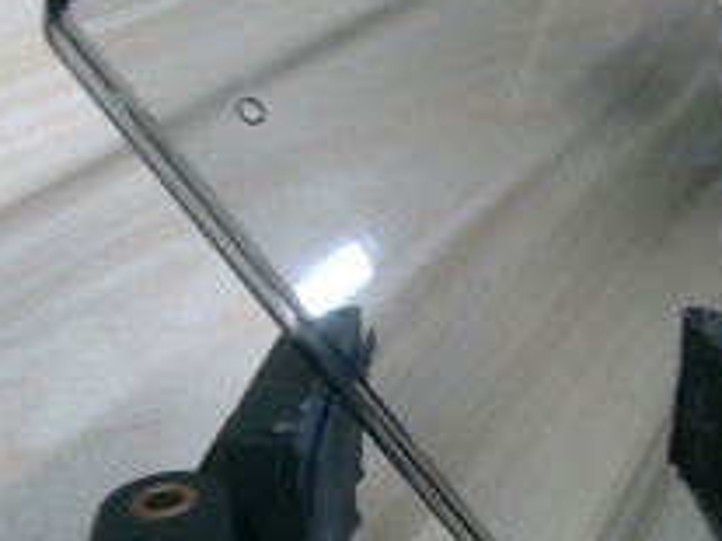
In the depth comparison of the surface at (155, 532) and the surface at (249, 158), the closer one is the surface at (155, 532).
The camera sees the surface at (504, 106) at a depth of 226 mm.
Seen from the camera, the surface at (165, 301) lies at a depth of 158 mm.
In camera coordinates, the surface at (531, 116) has a depth of 228 mm.
Out of the surface at (116, 445) and the surface at (333, 214), the one further from the camera is the surface at (333, 214).
The real-world distance between the surface at (504, 106) and the surface at (165, 301) is approximately 120 mm.
Measured in 3D, the distance from the surface at (155, 532) to the surface at (531, 116) is 191 mm.
